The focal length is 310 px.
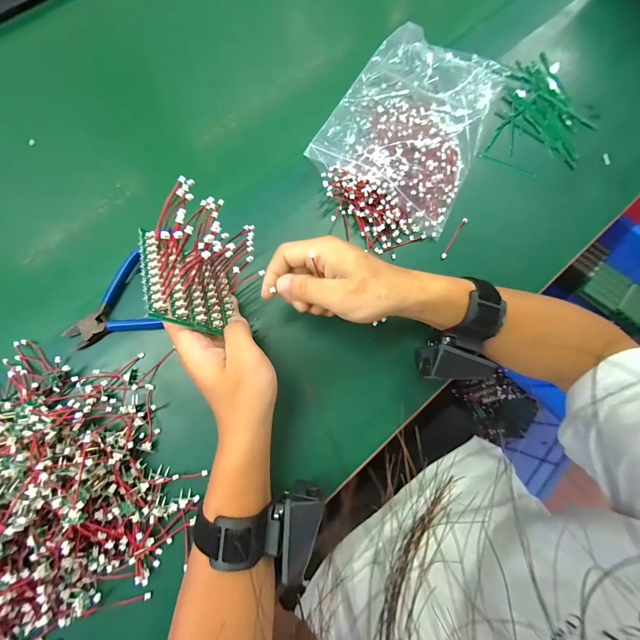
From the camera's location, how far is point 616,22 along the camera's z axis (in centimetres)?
41.9

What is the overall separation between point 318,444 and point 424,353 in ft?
0.455

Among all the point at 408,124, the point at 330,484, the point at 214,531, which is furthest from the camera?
the point at 408,124

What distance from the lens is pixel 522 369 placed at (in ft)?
1.026

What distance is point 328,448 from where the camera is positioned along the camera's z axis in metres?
0.308

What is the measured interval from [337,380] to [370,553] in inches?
10.24

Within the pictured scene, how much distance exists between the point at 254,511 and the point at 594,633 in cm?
22.9

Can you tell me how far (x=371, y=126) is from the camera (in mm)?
360

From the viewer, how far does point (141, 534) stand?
0.260 meters

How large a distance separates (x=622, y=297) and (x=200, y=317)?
0.887 m

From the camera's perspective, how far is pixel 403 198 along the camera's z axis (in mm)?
329

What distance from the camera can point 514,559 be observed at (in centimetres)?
27.6

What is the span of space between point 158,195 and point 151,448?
34.81 inches

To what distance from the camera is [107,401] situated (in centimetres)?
28.5

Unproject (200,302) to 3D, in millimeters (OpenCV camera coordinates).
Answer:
(-97, -14, 250)

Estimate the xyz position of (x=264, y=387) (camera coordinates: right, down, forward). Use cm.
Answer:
(-4.3, 5.2, 23.6)

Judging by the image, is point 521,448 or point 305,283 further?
point 521,448

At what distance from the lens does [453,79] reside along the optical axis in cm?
37.5

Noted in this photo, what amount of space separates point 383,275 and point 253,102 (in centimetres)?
95.3

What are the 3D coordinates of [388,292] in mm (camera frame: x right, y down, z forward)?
(53, -21, 235)

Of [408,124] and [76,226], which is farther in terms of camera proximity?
[76,226]

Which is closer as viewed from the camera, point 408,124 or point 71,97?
point 408,124

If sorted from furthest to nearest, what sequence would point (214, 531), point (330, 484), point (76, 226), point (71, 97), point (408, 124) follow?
point (76, 226)
point (71, 97)
point (408, 124)
point (330, 484)
point (214, 531)
